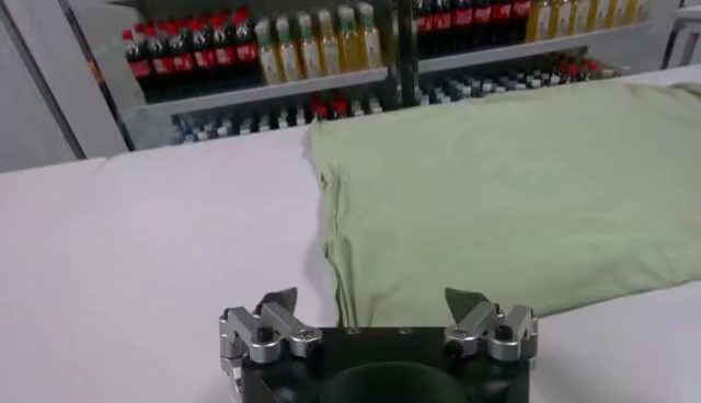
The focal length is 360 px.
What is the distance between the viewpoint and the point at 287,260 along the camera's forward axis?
336 mm

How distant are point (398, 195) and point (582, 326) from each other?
0.701ft

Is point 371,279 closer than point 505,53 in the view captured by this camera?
Yes

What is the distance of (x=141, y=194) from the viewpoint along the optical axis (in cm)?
48.7

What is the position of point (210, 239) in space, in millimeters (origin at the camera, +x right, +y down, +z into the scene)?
(-147, 34, 379)

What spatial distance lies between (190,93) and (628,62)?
172.1cm

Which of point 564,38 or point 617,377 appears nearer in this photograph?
point 617,377

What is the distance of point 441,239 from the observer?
332mm

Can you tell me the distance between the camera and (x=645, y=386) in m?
0.204

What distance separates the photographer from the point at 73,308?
31.6 cm

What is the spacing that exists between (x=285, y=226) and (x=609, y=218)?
1.021 feet

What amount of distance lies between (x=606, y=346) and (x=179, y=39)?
4.435 feet

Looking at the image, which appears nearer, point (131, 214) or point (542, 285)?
point (542, 285)

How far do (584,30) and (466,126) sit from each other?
1154 mm

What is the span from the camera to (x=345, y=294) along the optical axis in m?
0.290

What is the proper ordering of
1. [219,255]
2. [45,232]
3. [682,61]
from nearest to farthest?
[219,255] < [45,232] < [682,61]

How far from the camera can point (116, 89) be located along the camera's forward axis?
1145 mm

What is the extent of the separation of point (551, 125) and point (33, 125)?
7.466 feet

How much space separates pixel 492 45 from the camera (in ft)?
4.265

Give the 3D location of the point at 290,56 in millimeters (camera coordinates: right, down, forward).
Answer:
(-205, -516, 1233)

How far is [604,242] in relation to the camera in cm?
30.2

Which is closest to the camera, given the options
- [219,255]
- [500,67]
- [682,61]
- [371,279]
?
[371,279]

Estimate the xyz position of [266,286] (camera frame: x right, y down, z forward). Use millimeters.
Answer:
(-72, 68, 310)
